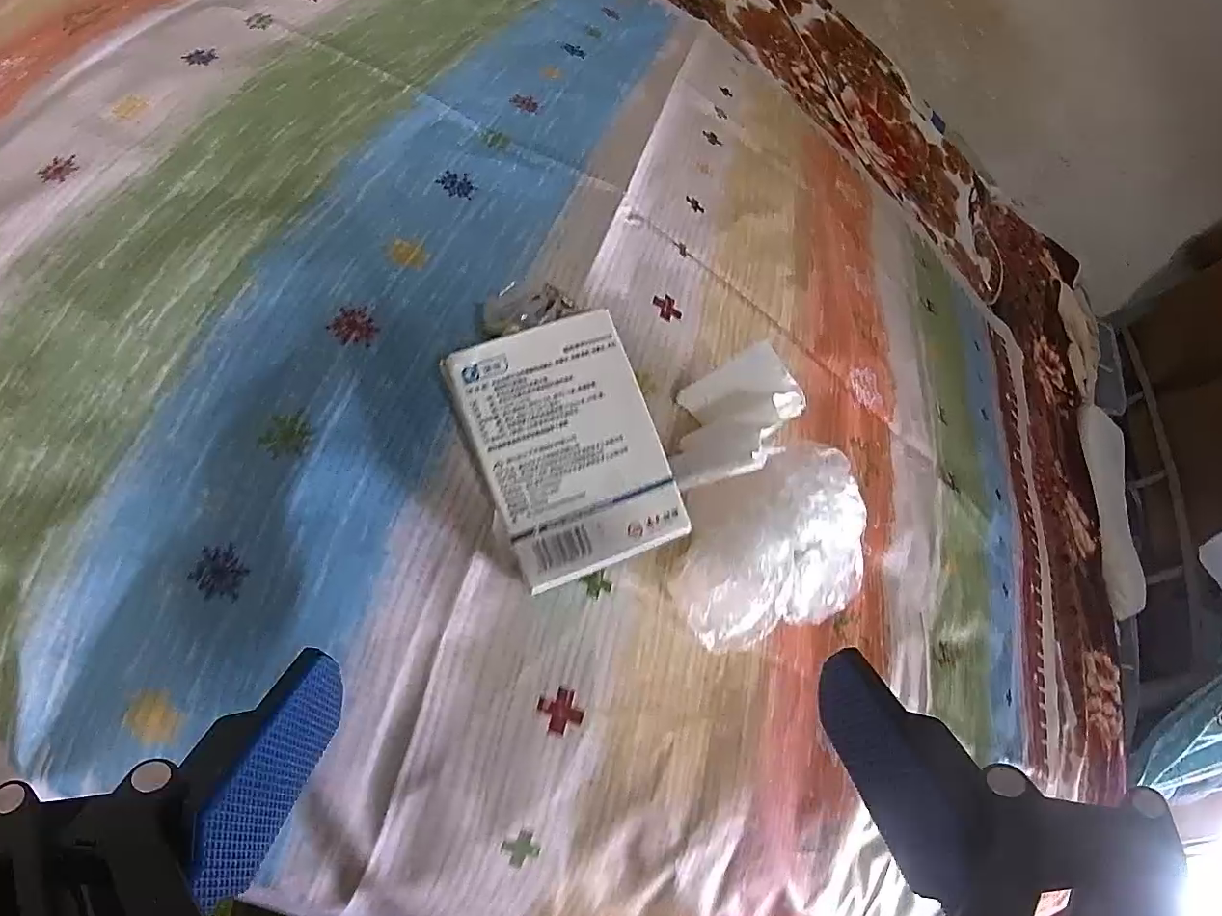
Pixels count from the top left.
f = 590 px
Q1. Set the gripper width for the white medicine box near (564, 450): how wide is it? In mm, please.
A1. 71

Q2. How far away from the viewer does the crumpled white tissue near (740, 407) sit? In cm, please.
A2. 27.9

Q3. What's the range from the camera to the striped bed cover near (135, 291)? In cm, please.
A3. 18.9

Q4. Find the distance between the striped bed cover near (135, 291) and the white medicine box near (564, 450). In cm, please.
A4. 20.0

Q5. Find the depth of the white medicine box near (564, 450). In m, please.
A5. 0.231

